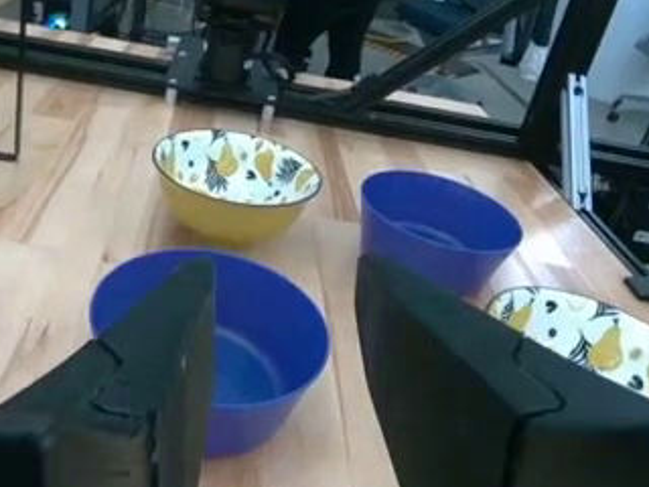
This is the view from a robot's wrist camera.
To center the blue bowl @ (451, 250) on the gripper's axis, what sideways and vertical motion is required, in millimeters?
right 140; down 148
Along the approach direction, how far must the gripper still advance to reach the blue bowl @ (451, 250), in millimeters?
312
